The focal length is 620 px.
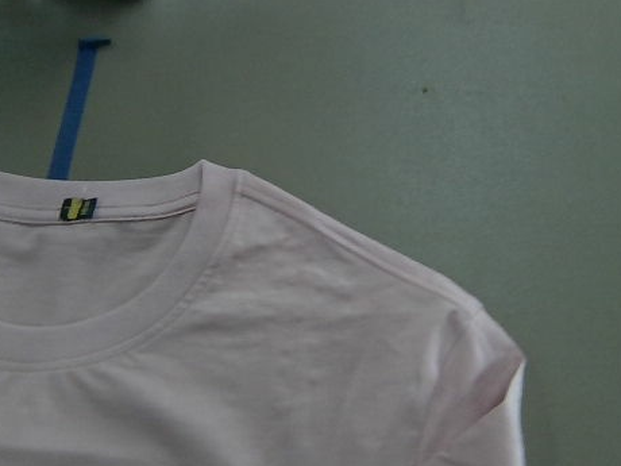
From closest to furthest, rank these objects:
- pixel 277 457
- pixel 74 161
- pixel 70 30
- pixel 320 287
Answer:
1. pixel 277 457
2. pixel 320 287
3. pixel 74 161
4. pixel 70 30

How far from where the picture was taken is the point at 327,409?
10.95 inches

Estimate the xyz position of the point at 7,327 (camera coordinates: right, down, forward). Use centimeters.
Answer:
(-13.8, 4.3, 28.7)

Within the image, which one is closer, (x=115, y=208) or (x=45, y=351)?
(x=45, y=351)

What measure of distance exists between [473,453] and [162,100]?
0.231 metres

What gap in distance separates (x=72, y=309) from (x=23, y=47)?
6.05 inches

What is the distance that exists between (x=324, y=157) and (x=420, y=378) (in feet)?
0.392

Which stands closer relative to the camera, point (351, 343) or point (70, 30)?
point (351, 343)

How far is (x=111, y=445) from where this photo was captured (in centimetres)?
27.1

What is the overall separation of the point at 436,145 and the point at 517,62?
2.84 inches

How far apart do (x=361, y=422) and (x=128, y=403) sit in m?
0.102

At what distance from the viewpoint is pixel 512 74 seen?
0.342m

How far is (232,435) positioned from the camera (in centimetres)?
27.3

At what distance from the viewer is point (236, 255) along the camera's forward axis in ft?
0.990

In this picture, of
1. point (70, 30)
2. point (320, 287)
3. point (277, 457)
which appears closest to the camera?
point (277, 457)

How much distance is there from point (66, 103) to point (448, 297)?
8.69 inches

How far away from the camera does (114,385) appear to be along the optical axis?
0.916 ft

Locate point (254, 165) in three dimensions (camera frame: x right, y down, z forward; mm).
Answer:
(-29, -35, 320)

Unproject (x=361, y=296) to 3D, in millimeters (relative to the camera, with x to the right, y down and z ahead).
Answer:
(24, 30, 296)

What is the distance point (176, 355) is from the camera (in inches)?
11.23

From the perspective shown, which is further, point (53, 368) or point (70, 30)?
point (70, 30)

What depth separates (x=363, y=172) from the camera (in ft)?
1.049

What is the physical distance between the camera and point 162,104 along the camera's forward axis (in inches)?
13.02
